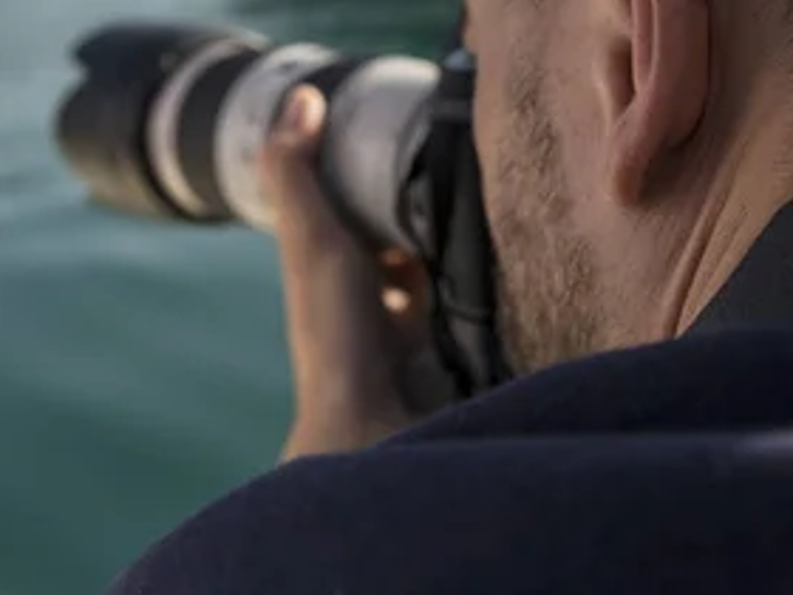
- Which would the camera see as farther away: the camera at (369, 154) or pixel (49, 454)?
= pixel (49, 454)
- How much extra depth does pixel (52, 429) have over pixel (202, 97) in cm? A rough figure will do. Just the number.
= 25
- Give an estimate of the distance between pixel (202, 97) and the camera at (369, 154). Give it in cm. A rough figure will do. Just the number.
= 9
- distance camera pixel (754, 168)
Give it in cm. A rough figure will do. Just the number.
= 44
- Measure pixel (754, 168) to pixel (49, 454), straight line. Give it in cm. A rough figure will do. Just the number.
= 58
